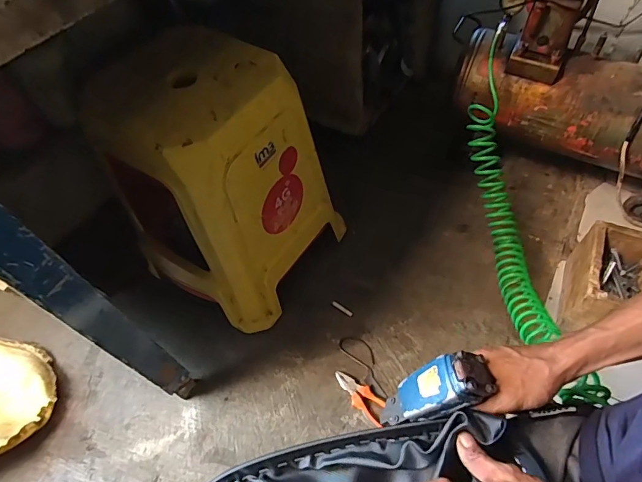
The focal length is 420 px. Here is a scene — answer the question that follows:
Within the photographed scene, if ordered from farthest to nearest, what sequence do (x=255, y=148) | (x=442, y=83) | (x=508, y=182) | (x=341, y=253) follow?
(x=442, y=83)
(x=508, y=182)
(x=341, y=253)
(x=255, y=148)

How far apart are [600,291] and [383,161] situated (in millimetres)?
649

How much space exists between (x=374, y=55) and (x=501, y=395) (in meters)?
0.935

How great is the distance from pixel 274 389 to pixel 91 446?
353mm

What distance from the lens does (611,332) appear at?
384mm

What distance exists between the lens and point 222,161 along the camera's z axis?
640 millimetres

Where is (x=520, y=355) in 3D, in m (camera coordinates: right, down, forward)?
(0.206, 0.117, 0.418)

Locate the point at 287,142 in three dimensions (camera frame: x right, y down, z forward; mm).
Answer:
(-56, -171, 740)

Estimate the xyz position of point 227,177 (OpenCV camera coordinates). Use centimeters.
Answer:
(-14.2, -9.7, 66.0)

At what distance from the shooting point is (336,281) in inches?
38.65

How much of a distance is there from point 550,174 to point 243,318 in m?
0.920

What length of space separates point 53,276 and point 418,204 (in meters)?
0.823

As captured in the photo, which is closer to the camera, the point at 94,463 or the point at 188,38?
the point at 188,38

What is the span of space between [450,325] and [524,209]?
404mm

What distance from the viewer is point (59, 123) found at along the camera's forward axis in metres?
0.802

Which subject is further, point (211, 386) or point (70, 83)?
point (211, 386)

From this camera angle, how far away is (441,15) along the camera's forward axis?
46.73 inches

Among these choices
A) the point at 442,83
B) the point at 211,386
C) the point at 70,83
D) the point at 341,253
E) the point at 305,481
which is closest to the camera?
the point at 305,481

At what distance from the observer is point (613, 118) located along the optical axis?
2.931 ft

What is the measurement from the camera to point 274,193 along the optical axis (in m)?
0.768

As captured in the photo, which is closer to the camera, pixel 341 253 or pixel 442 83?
pixel 341 253

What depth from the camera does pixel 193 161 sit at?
24.11 inches

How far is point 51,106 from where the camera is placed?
0.773m
